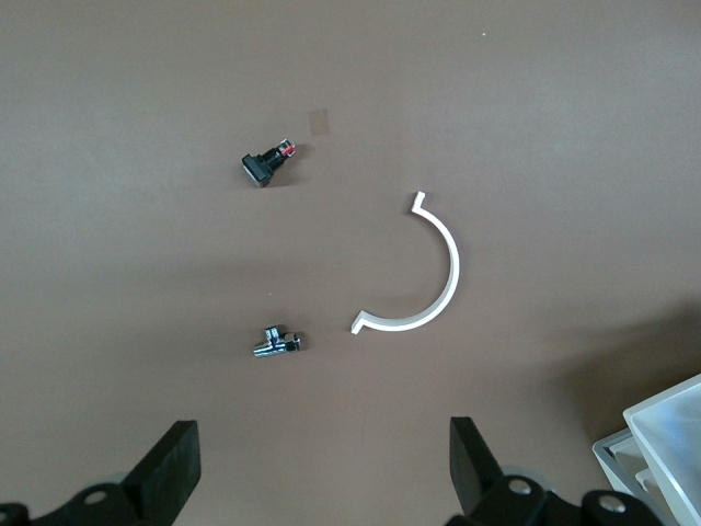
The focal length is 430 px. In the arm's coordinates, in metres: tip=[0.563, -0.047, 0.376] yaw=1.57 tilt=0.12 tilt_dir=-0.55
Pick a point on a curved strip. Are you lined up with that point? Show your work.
Curved strip: pixel (366, 320)
Going straight down, the gripper lands at: (363, 260)
Offset right in the picture ≈ 0.003 m
Offset up in the picture ≈ -0.074 m
Picture right, in the arm's axes = (cos(yaw), sin(yaw)) = (cos(1.57), sin(1.57)) = (0.001, 1.000)
Picture up, in the arm's axes = (-sin(yaw), cos(yaw)) = (-1.000, 0.001)
Move = offset right × picture right + offset up × picture up = 0.003 × (0.001, 1.000) + (-0.074) × (-1.000, 0.001) = (0.074, 0.003) m
New position = tip + move = (0.563, -0.047) + (0.074, 0.003) = (0.637, -0.044) m
Length of the move = √(0.074² + 0.003²) = 0.074 m
Lined up (within 0.02 m)? 0.074 ≥ 0.02, so no
